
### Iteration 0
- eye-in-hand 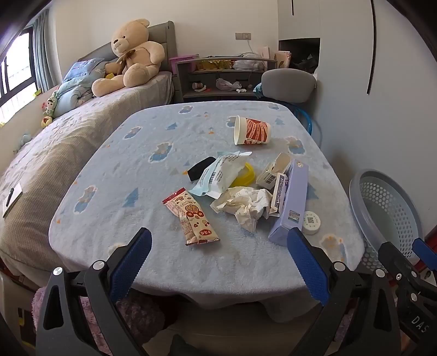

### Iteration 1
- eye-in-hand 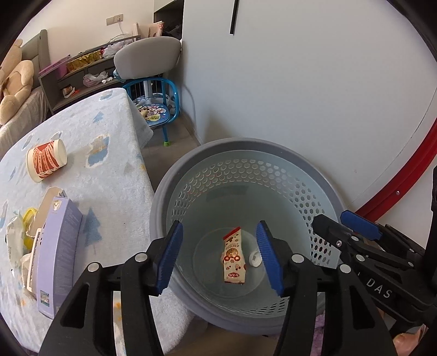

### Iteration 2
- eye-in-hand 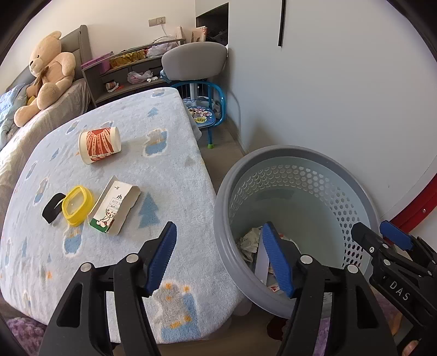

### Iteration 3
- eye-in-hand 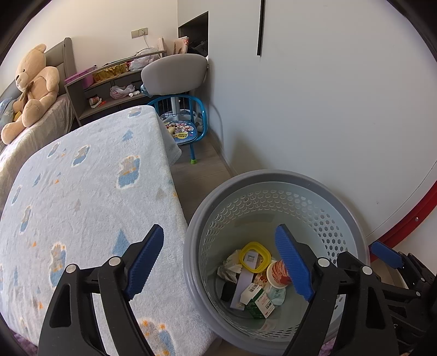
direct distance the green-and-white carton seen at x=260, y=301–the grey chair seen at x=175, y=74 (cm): 94.8
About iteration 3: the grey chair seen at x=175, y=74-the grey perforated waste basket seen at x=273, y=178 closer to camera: grey perforated waste basket
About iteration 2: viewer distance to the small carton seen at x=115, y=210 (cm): 18.6
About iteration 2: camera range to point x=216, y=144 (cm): 99.1
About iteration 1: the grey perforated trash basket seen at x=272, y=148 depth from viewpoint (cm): 25.7
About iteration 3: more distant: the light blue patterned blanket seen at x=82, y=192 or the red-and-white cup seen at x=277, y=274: red-and-white cup
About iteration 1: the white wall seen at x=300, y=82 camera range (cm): 26.2
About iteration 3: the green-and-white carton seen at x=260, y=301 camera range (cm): 28.1
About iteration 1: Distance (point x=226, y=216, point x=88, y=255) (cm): 29.0
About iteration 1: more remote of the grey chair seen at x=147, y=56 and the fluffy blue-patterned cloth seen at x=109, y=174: grey chair
